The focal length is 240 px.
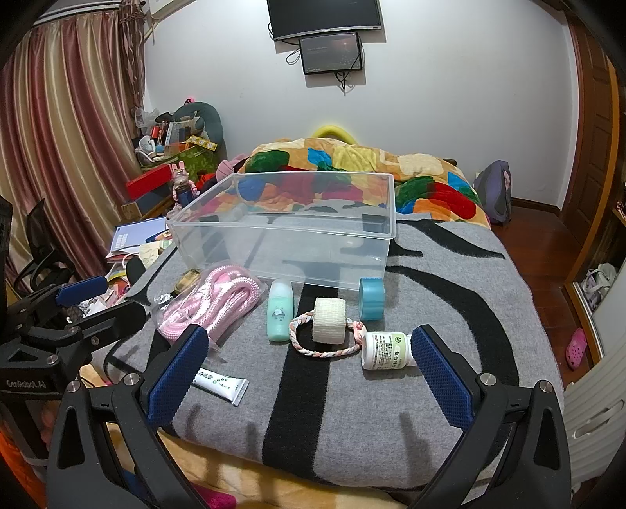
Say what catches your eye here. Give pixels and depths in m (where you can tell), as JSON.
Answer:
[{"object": "white pill bottle", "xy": [387, 350], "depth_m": 0.157}, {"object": "bagged pink rope", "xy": [211, 300]}, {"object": "mint bottle", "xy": [279, 315], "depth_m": 0.214}, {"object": "blue roll", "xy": [371, 298], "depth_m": 0.193}, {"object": "beige tape roll", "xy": [328, 320], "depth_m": 0.178}, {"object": "colourful quilt", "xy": [355, 158], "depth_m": 0.846}]

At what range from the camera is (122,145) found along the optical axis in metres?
1.287

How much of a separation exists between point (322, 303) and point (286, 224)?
20.2 cm

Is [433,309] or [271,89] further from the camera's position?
[271,89]

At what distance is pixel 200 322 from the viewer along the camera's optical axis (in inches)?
7.94

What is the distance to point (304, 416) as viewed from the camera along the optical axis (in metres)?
0.149

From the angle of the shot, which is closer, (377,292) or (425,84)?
(377,292)

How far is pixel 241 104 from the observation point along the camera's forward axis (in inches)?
59.64

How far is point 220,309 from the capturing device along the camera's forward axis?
0.221 m

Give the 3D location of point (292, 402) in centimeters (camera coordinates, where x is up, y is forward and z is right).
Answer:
(-10.6, 15.9, -1.2)

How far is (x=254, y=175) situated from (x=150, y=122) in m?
1.992

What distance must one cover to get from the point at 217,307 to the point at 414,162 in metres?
0.850

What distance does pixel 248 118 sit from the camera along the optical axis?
1590mm

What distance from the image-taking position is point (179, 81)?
54.98 inches

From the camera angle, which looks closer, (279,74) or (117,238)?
(117,238)

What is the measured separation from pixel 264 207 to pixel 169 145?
1.643m

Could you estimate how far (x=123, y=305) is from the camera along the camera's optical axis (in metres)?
0.105

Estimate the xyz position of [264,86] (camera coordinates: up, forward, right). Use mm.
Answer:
(1266, 1407, -315)
